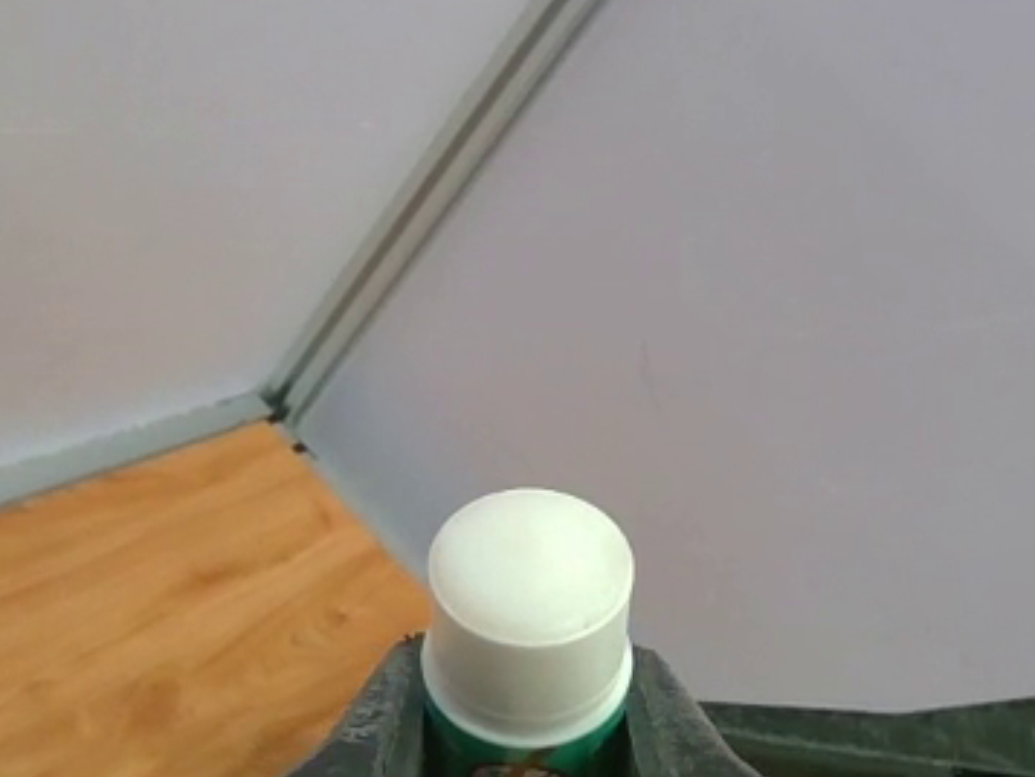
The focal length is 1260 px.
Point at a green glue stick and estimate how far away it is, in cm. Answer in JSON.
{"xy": [531, 569], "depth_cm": 10.6}
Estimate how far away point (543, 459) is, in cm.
88.9
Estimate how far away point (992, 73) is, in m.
0.694
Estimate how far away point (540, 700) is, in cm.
10.8
